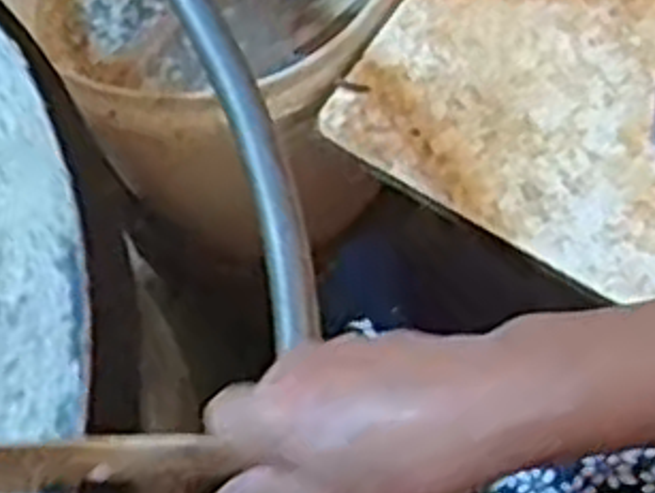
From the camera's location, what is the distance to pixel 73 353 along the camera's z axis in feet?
1.697

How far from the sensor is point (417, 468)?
40.8 centimetres

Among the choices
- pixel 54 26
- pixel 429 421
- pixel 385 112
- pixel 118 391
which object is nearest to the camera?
pixel 429 421

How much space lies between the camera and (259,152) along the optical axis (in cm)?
55.7

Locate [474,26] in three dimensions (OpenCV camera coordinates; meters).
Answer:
(0.095, -0.142, 0.769)

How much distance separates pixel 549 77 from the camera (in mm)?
755

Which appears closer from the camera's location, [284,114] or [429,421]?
[429,421]

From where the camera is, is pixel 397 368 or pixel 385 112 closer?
pixel 397 368

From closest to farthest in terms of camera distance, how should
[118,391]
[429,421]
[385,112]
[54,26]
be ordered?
[429,421]
[118,391]
[385,112]
[54,26]

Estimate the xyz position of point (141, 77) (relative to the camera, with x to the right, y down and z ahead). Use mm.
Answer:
(-133, -122, 878)

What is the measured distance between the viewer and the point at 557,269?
70.1 centimetres

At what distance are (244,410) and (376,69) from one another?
1.188 feet

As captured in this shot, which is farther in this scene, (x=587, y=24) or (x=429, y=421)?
(x=587, y=24)

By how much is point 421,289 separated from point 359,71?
0.470 feet

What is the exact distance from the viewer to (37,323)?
52.3 cm

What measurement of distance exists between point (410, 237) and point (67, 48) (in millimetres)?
308

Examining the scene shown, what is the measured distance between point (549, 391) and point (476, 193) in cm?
33.8

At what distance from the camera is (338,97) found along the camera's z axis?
29.38 inches

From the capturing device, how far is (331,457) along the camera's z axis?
1.357 ft

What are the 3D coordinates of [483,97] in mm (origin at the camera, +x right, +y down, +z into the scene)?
(98, -94, 751)

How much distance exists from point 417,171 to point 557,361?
347mm

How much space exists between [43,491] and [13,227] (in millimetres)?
119

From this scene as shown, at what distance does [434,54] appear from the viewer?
0.767 meters
